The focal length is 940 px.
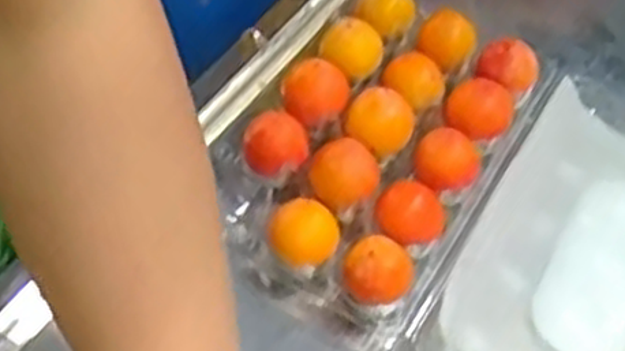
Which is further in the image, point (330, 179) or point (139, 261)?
point (330, 179)

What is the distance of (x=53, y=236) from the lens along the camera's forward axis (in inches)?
12.73

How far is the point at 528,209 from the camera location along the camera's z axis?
562 millimetres

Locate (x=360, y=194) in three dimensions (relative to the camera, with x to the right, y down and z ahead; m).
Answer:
(0.028, 0.011, 0.536)

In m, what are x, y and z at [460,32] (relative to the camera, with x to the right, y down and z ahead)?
(0.096, -0.093, 0.601)

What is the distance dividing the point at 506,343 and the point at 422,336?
0.050 m

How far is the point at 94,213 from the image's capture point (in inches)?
12.37

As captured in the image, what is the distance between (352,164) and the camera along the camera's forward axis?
1.749 feet

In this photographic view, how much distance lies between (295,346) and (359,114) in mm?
141

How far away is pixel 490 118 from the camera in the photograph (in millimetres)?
573

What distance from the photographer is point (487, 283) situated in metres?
0.525

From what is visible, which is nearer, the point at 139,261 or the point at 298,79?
the point at 139,261

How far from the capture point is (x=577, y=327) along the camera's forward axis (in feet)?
1.715

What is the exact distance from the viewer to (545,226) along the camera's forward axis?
558mm

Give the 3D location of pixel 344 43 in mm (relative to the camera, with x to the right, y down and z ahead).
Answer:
(20, -82, 581)

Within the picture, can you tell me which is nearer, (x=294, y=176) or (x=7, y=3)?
(x=7, y=3)

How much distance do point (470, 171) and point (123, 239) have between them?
289mm

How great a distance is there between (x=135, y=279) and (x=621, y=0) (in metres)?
0.519

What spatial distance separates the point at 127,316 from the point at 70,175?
2.02 inches

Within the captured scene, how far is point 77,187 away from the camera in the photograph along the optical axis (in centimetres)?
31.3

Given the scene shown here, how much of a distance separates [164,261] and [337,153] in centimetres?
23.1
